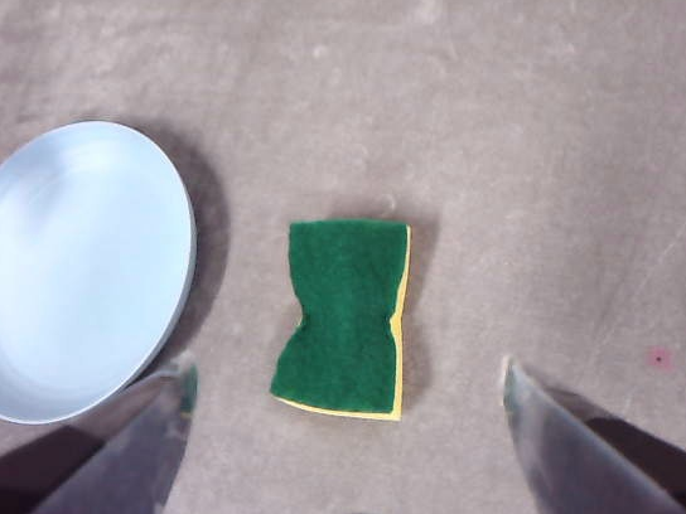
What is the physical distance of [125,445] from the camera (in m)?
0.10

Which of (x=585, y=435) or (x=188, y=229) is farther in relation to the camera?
(x=188, y=229)

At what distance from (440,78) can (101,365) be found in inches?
11.00

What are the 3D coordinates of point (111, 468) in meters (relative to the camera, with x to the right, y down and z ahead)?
(-0.037, 0.034, 0.092)

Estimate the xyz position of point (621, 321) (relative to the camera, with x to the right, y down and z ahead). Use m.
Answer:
(0.139, 0.032, 0.282)

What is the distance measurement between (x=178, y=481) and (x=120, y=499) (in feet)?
0.87

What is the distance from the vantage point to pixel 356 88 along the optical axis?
36.8 cm

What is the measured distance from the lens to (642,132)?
11.94 inches

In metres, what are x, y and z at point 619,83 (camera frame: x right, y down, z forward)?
(0.153, -0.096, 0.314)

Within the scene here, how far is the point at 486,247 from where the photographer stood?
31.4 centimetres

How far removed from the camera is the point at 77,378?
36.6 cm

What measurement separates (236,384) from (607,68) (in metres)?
0.28

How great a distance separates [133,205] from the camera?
1.287 ft

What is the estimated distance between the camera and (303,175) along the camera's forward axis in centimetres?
36.4

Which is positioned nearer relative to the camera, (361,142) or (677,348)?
(677,348)

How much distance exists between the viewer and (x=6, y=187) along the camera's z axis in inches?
16.63

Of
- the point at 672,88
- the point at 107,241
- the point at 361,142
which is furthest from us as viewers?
the point at 107,241

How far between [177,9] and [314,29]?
120 millimetres

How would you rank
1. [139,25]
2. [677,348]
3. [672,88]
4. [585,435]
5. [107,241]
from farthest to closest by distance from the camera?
[139,25] → [107,241] → [672,88] → [677,348] → [585,435]

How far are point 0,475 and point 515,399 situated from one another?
0.314 feet

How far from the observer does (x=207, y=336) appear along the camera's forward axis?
14.01 inches

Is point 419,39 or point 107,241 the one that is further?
point 107,241

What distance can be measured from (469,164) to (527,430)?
234 mm
